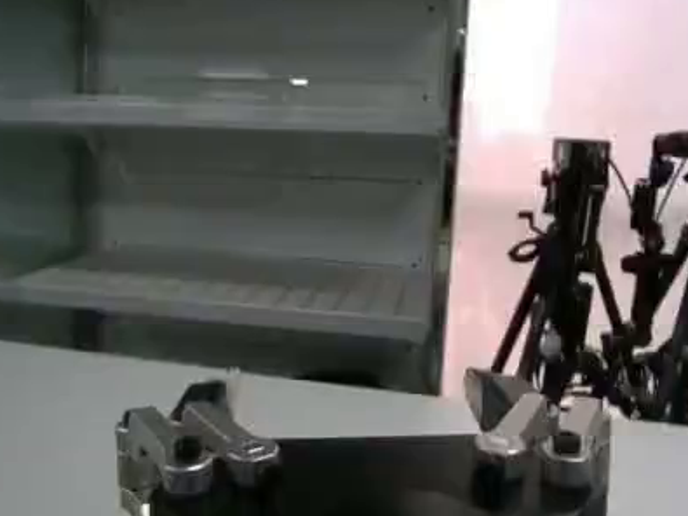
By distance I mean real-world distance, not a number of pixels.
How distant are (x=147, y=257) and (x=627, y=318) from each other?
111.3cm

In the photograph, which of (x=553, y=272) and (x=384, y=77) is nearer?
(x=553, y=272)

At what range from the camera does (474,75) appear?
1343mm

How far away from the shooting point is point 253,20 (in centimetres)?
137.8

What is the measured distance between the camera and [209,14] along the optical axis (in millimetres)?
1396

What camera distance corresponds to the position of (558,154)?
107.3cm

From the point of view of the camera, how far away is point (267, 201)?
142.4cm

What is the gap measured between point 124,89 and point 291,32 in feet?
1.50

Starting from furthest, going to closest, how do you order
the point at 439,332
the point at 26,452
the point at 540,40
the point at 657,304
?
the point at 540,40 → the point at 657,304 → the point at 439,332 → the point at 26,452

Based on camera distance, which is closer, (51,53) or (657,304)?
(657,304)

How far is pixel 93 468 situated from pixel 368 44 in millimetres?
1134

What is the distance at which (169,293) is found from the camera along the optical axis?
1.17 m

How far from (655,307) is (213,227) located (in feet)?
3.31

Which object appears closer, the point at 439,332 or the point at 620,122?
the point at 439,332

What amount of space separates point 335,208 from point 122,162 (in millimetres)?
566

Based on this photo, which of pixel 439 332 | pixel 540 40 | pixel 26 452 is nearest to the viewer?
pixel 26 452

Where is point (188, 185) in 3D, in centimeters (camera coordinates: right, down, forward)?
(-39.0, -18.1, 145.5)

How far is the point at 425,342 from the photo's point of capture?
40.02 inches

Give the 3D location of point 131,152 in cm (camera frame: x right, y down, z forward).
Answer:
(-54.2, -26.8, 147.0)

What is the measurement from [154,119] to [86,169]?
0.51 metres

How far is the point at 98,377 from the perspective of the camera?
0.62 meters

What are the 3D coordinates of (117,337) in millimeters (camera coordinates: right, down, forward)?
(-603, 211, 1530)

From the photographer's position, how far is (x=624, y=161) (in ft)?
4.63
